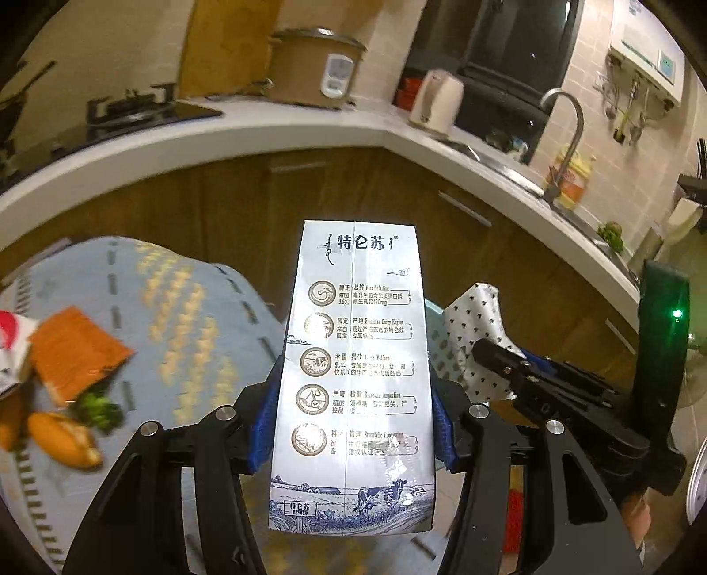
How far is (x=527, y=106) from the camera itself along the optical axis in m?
0.716

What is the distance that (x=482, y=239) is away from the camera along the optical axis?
0.554 metres

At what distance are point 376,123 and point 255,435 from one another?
28.64 inches

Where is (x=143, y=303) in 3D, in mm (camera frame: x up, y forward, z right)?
(-9, 190, -187)

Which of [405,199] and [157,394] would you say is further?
[405,199]

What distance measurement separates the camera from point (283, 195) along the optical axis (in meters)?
0.504

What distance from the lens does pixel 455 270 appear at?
0.634 metres

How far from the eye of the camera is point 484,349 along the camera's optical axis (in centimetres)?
17.2

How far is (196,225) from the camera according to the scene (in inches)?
15.33

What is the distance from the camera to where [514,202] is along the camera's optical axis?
1.514 feet

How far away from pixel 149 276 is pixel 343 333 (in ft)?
0.730

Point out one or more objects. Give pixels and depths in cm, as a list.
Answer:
- Telunsu milk carton (354, 381): 9.1 cm
- cloth-covered bench (176, 282): 21.5 cm

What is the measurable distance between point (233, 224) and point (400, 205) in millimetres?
409

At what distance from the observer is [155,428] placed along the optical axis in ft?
0.198

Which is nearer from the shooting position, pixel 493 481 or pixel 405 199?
pixel 493 481

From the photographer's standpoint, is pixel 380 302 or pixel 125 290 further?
pixel 125 290

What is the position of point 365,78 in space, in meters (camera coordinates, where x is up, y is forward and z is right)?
(0.874, 0.855, 0.050)

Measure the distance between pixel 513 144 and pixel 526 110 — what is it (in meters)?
0.172
